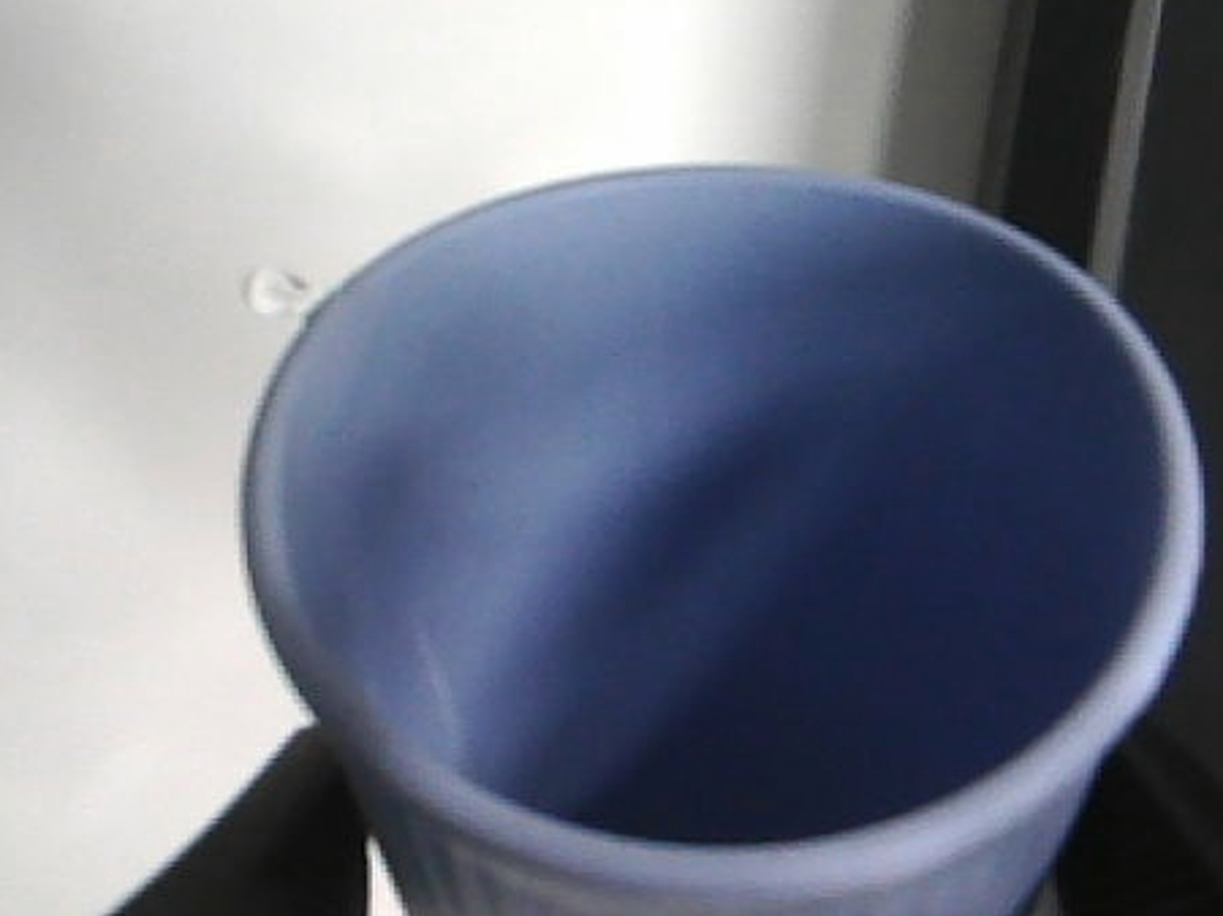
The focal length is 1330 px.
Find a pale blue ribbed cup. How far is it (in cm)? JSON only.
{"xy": [727, 525], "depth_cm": 16.1}
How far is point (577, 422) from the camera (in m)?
0.148
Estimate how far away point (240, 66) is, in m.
0.366
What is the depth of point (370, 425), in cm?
12.6
